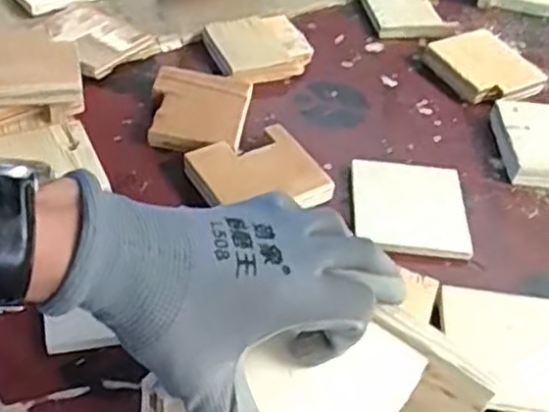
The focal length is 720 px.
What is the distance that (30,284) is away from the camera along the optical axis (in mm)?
294

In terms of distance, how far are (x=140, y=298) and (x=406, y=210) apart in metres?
0.312

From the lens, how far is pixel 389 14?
0.769 meters

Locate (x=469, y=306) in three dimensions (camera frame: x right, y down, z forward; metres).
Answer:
(0.134, 0.069, 0.500)

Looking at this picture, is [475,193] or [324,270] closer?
[324,270]

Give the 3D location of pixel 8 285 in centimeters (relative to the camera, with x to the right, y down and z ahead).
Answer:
(-10.9, 3.3, 29.2)

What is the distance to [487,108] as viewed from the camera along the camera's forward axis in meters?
0.679

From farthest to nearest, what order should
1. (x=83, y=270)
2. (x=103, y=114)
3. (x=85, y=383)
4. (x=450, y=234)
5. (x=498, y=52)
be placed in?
(x=498, y=52)
(x=103, y=114)
(x=450, y=234)
(x=85, y=383)
(x=83, y=270)

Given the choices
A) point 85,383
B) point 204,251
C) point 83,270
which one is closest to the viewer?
point 83,270

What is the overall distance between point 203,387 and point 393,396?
0.121 m

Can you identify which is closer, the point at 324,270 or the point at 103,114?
the point at 324,270

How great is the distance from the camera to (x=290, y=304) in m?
0.333

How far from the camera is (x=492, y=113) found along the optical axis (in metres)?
0.663

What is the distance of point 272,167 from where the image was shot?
577 mm

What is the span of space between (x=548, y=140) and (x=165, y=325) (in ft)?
1.417

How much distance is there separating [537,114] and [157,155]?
1.110ft

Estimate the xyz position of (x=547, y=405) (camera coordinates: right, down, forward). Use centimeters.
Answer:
(17.3, 12.6, 46.2)

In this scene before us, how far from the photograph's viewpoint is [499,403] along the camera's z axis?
1.499ft

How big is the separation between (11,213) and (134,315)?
0.070m

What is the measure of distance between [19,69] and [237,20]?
24.5cm

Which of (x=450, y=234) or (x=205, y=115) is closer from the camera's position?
(x=450, y=234)

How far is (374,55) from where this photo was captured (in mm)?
731

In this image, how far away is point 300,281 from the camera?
0.336 meters
